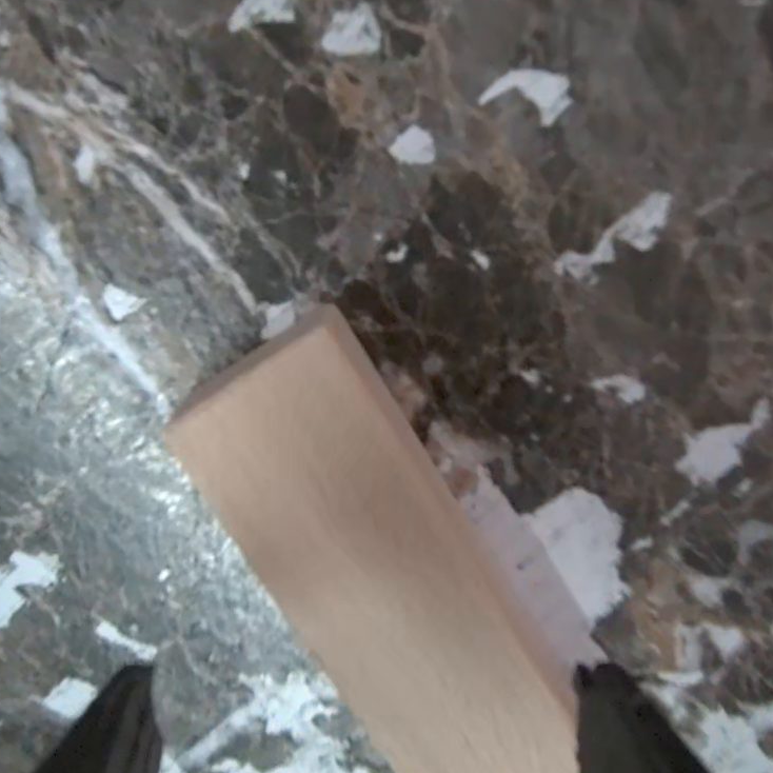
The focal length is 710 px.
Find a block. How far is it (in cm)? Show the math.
Pixel: (291, 440)
Endpoints: (317, 660), (483, 547)
Size in pixels = sqrt((483 - 317)**2 + (660 - 547)**2) = 201 px
True size ~ 3.0 cm
Depth = focal length * true size / size in pixels = 710 * 3.0 / 201 = 10.6 cm
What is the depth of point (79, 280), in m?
0.111
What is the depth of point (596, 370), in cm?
11.2
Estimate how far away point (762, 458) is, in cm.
11.5
